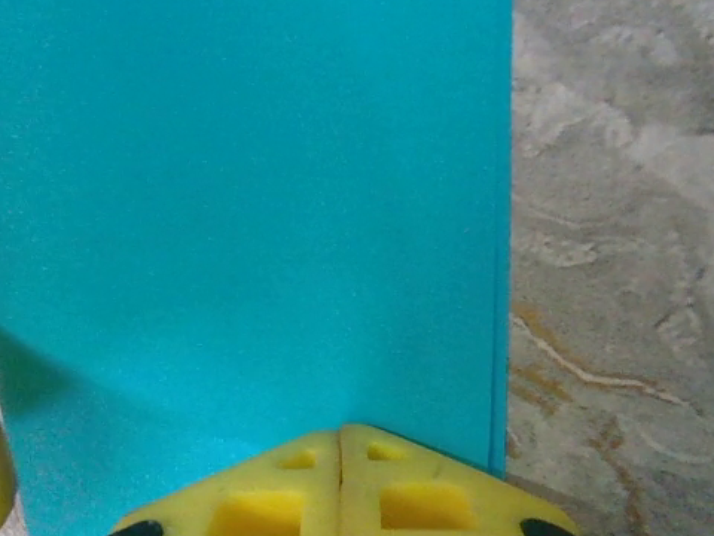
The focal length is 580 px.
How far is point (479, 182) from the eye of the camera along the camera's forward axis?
0.238 feet

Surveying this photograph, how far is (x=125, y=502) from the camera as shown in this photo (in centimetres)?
13.1

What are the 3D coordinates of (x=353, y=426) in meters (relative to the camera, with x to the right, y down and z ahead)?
(-0.001, 0.025, 0.092)

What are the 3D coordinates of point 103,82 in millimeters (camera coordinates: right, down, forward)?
(-45, -33, 99)

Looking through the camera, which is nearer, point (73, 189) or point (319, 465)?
point (319, 465)

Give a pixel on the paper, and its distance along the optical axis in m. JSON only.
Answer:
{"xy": [229, 149], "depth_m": 0.090}

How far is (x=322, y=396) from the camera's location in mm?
94

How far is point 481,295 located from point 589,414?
0.064 feet

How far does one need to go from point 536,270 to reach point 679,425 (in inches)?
0.92

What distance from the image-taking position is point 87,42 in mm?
98

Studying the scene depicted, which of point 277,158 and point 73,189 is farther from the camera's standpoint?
point 73,189

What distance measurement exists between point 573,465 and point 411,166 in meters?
0.044

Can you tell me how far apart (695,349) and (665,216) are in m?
0.015

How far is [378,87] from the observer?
0.246 ft

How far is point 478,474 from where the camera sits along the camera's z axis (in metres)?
0.076

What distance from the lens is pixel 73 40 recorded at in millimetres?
100

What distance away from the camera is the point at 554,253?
0.231 feet
